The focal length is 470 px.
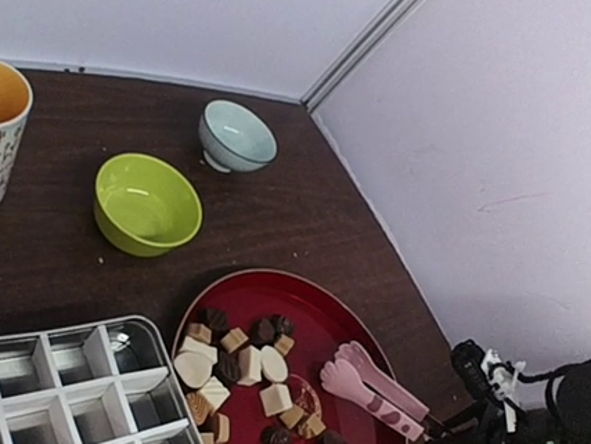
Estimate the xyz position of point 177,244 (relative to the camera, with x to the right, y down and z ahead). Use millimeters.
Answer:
(-109, 20, 424)

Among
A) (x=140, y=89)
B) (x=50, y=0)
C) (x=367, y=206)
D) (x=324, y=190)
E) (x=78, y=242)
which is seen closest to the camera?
(x=78, y=242)

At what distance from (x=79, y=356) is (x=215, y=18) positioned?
0.522 metres

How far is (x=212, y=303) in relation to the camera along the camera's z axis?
0.464 m

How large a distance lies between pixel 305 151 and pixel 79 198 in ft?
1.440

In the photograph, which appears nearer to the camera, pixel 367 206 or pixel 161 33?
pixel 161 33

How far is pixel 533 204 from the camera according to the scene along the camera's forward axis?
2.277 ft

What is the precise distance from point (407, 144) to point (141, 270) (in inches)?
22.31

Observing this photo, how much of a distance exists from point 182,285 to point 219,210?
133mm

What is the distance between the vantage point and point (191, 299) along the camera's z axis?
0.462m

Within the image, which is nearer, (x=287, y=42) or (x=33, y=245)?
(x=33, y=245)

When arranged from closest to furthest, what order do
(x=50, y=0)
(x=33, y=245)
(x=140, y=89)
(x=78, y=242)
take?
(x=33, y=245)
(x=78, y=242)
(x=50, y=0)
(x=140, y=89)

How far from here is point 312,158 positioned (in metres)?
0.797

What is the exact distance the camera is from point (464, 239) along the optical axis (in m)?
0.774

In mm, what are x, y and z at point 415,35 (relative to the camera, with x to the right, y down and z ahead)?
(226, -350, 809)

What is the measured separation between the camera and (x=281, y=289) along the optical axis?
0.540 m

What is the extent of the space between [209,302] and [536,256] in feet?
1.748

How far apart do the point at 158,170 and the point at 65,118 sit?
0.145 meters

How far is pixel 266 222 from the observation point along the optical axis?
614 millimetres

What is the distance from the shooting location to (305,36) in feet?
2.580

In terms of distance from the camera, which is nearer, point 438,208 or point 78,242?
point 78,242

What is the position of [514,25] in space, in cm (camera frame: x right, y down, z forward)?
(37.1, -33.7, 68.9)

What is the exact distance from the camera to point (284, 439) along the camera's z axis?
405 millimetres
